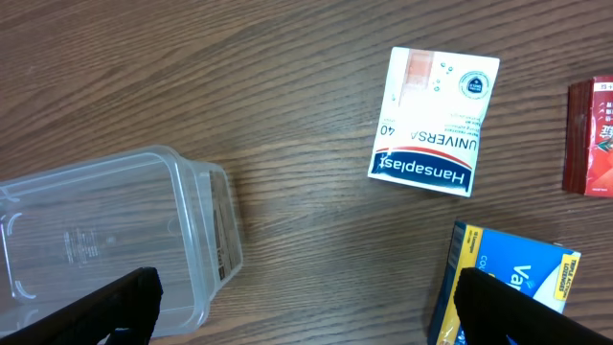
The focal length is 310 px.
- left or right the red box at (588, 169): Right.
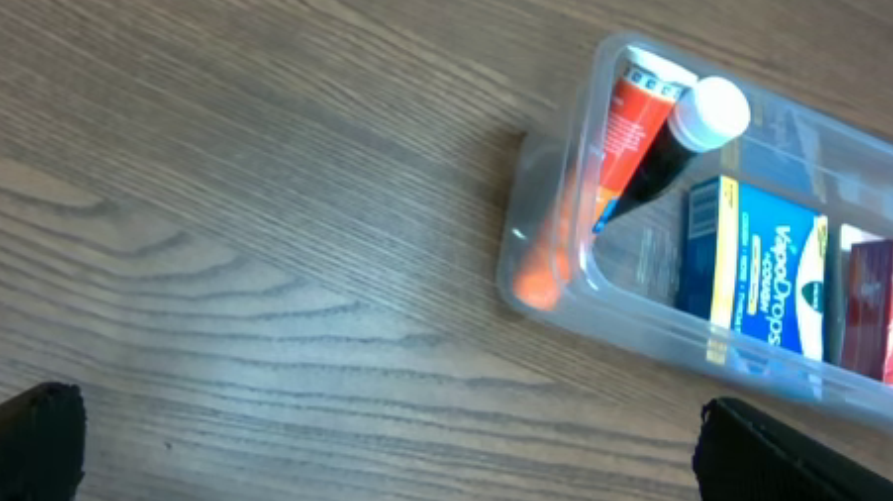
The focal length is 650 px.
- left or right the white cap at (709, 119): Right.
